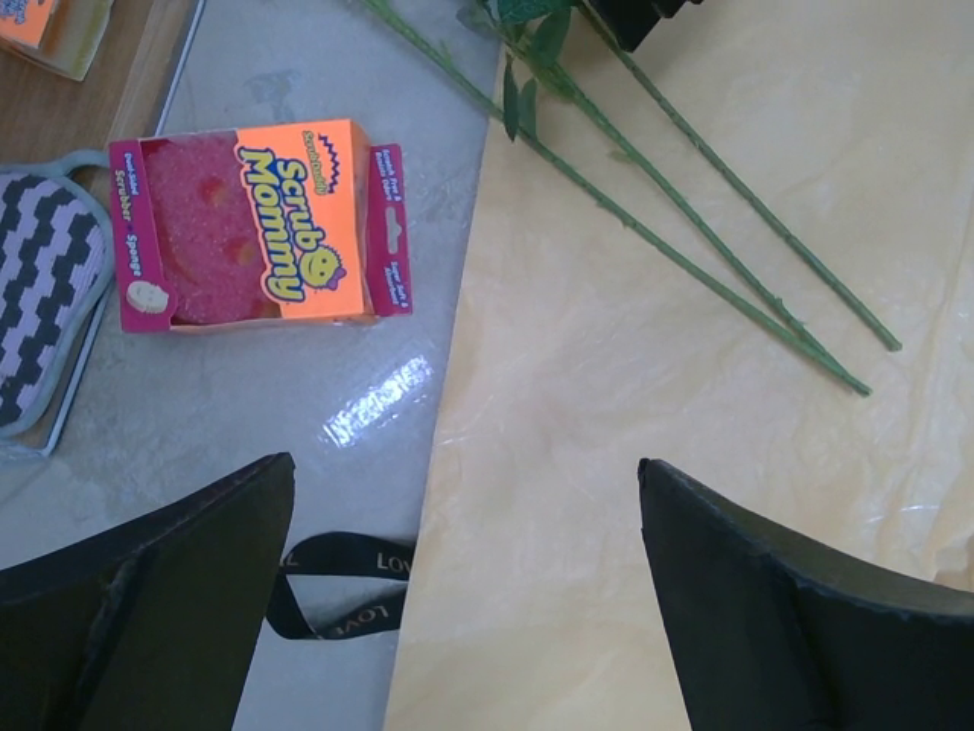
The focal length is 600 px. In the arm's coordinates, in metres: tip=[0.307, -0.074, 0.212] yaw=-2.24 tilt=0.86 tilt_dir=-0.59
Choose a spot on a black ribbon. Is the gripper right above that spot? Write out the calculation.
Black ribbon: at (329, 555)
Spot straight below the gripper: (509, 418)
Gap right in the picture ~ -0.106 m
Gap up in the picture ~ -0.081 m
Picture right, in the arm's axes = (cos(yaw), sin(yaw)) = (cos(-2.24), sin(-2.24)) = (-0.620, -0.784)
Picture up, in the arm's axes = (-sin(yaw), cos(yaw)) = (0.784, -0.620)
Move = gap right * picture right + gap up * picture up = -0.106 * (-0.620, -0.784) + (-0.081) * (0.784, -0.620) = (0.002, 0.133) m
Target = tip + move = (0.307, -0.074) + (0.002, 0.133) = (0.309, 0.059) m
Length of the move = sqrt(0.002**2 + 0.133**2) = 0.133 m
Lined up (within 0.02 m)? 0.133 >= 0.02, so no
